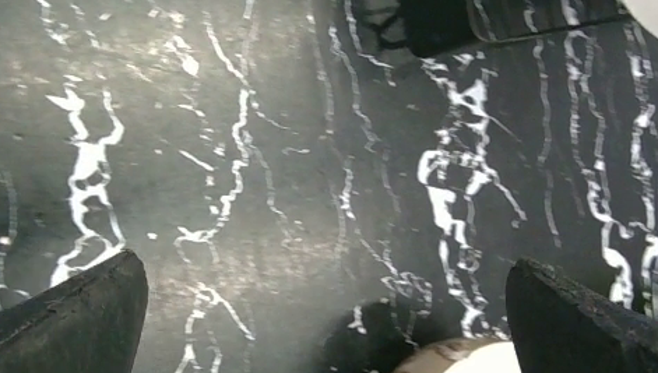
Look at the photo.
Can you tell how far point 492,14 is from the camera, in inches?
About 14.6 in.
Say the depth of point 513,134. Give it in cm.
The depth is 38.4 cm.
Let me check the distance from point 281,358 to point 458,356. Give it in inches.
Best guess: 3.6 in.
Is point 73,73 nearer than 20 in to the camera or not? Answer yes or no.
yes
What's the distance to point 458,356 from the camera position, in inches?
It's 11.6 in away.
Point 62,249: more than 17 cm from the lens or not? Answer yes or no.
yes
